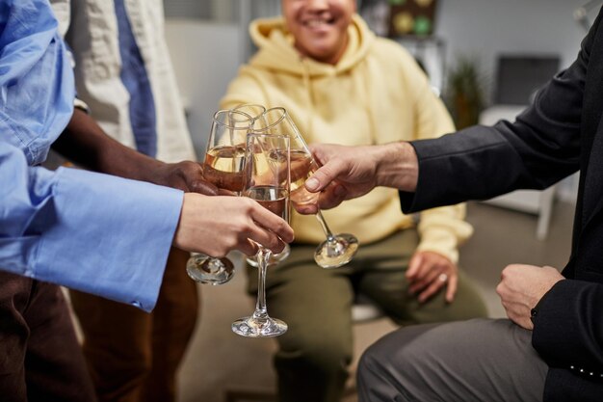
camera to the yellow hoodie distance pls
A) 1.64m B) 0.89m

A

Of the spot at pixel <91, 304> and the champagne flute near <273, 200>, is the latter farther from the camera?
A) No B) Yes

A

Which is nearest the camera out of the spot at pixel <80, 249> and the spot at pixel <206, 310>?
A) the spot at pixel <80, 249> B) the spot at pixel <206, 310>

A

